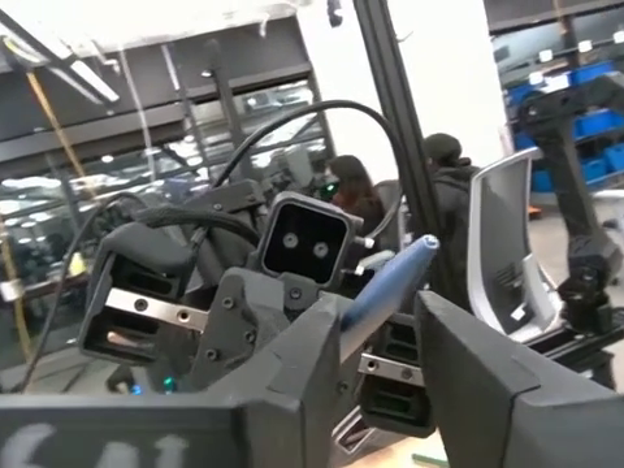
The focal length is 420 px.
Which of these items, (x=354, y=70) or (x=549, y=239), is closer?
(x=549, y=239)

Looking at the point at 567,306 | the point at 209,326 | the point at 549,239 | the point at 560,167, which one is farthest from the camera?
the point at 549,239

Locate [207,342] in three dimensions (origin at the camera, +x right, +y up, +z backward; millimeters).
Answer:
(-47, -50, -195)

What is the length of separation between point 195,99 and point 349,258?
4.088 meters

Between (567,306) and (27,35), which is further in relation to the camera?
(27,35)

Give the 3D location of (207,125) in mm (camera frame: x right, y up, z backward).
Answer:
(-946, 988, -3906)

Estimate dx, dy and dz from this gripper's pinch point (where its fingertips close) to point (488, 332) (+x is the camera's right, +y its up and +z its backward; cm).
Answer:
(1.7, 0.1, 3.0)

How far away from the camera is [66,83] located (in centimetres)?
387.6

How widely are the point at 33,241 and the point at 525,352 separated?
451.5cm

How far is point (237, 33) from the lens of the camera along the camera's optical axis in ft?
13.711

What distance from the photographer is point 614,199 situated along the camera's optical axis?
264.3 cm

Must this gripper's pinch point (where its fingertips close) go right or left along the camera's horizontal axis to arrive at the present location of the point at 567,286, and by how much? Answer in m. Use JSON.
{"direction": "right", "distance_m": 0.392}

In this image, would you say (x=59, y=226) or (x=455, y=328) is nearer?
(x=455, y=328)

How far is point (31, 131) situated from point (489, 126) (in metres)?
4.198

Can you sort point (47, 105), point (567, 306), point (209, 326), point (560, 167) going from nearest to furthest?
1. point (209, 326)
2. point (560, 167)
3. point (567, 306)
4. point (47, 105)

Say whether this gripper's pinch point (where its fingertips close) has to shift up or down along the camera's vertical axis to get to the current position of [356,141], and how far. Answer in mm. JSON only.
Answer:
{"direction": "up", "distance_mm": 903}

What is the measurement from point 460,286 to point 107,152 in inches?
156.69

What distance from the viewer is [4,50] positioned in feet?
12.239

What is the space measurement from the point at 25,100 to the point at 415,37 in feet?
11.695

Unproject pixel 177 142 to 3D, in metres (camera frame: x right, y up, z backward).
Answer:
(-1.220, 0.835, -3.925)

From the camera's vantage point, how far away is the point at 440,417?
0.281ft

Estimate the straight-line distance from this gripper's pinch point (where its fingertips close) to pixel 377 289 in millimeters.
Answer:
10

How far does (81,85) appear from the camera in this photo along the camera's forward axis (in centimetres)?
375.0

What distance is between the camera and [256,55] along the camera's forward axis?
4206 mm

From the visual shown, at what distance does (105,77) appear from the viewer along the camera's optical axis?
3.877 m

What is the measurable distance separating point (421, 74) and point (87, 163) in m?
3.185

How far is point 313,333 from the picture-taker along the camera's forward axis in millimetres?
79
